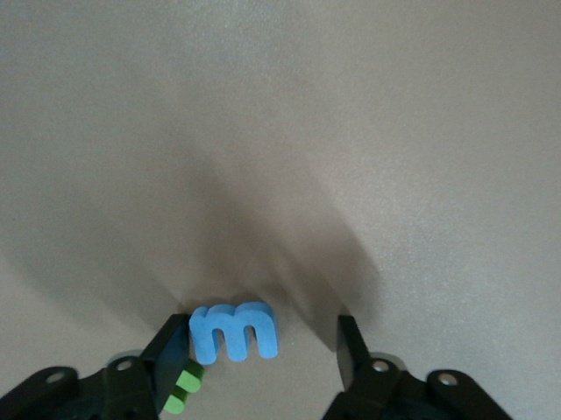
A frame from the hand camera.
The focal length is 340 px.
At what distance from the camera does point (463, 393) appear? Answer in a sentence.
From the lens, point (463, 393) is about 97 mm away.
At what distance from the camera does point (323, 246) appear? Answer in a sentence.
From the lens, point (323, 246) is about 143 mm away.
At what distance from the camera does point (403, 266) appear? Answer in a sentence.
From the lens, point (403, 266) is about 143 mm away.
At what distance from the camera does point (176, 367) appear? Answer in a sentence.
From the lens, point (176, 367) is about 140 mm away.
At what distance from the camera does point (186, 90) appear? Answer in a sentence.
From the lens, point (186, 90) is about 131 mm away.
